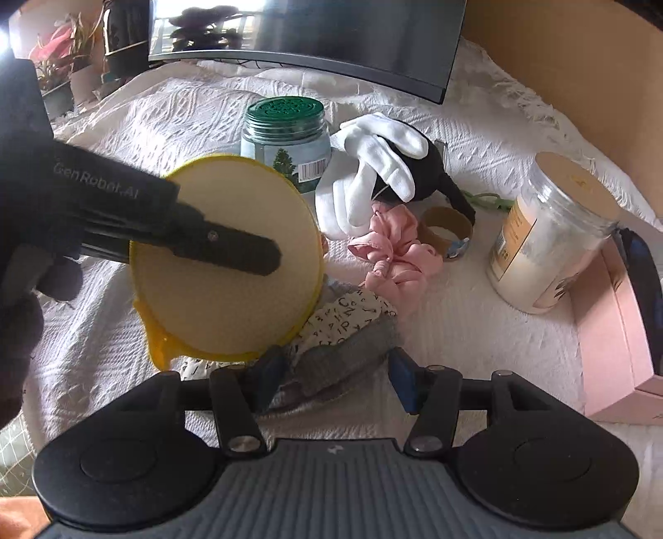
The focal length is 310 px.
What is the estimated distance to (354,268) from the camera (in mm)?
212

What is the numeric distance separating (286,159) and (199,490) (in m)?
0.21

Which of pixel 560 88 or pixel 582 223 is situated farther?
pixel 560 88

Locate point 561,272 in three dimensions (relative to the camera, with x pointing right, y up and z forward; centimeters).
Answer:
(14.4, 0.2, 15.3)

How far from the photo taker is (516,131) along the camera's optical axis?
251 millimetres

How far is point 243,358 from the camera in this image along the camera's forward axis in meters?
0.14

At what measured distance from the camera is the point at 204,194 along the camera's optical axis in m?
0.13

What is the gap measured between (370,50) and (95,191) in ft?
0.96

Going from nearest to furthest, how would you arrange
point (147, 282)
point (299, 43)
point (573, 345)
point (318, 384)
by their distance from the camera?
point (147, 282)
point (318, 384)
point (573, 345)
point (299, 43)

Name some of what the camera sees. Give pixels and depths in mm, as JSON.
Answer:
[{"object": "tape roll", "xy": [448, 236], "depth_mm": 230}, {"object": "green-lidded jar", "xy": [286, 137], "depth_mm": 205}, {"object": "pink scrunchie", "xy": [394, 253], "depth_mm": 197}, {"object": "pale disc", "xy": [232, 299], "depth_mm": 133}, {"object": "dark monitor", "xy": [331, 37], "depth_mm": 265}, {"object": "white glove", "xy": [373, 174], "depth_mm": 193}]

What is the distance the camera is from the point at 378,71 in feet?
0.84

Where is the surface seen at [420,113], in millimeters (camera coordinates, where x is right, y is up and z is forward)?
(94, 172, 284)

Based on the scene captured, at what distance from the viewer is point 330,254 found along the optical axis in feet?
0.73

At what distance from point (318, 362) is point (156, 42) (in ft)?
2.48

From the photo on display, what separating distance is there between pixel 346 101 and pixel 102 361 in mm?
338

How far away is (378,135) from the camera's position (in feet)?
0.69

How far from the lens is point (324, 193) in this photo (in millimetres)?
222

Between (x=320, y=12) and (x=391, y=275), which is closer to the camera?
(x=391, y=275)
